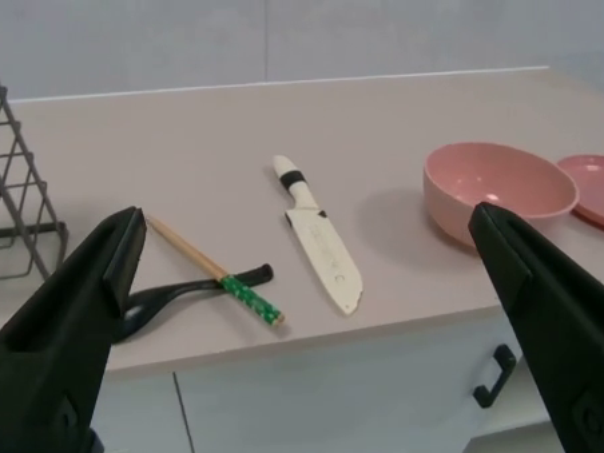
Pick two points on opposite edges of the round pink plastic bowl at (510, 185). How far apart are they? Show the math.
Real span ≈ 15.1 cm
Edges: (425, 201), (567, 175)
Apparent span = √((567 − 425)² + (201 − 175)²) = 144 px
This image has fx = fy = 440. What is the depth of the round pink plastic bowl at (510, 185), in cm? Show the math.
Distance = focal length × real span ÷ apparent span = 440 × 15.1 ÷ 144 = 46.1 cm
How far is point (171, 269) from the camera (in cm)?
44.1
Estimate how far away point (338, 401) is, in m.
0.470
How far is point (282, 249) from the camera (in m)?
0.466
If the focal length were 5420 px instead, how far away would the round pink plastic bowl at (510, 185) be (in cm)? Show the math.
Distance = focal length × real span ÷ apparent span = 5420 × 15.1 ÷ 144 = 568.3 cm
